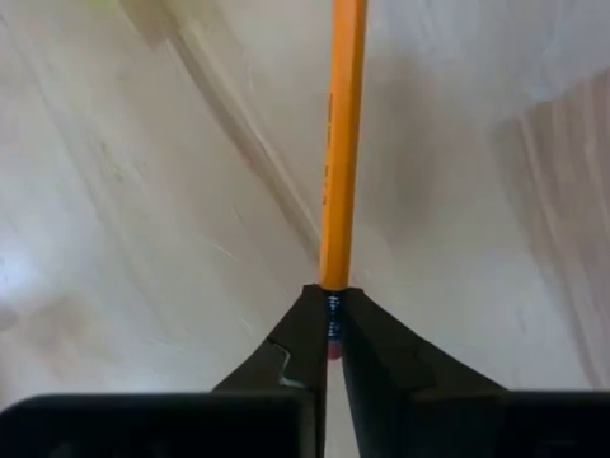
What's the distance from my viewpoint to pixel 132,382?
14.8 centimetres, roughly.
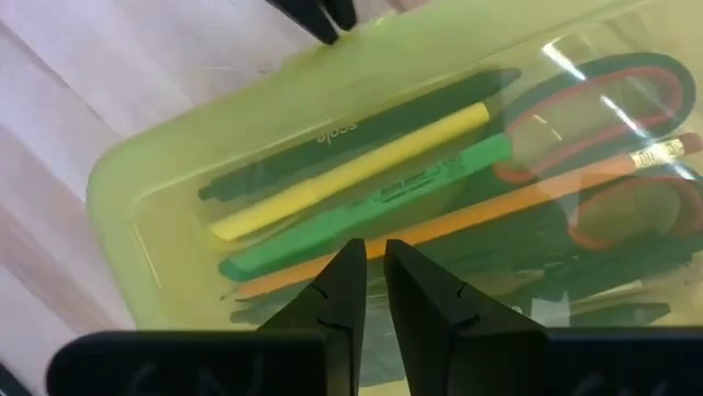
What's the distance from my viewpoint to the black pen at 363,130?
13.1 centimetres, roughly.
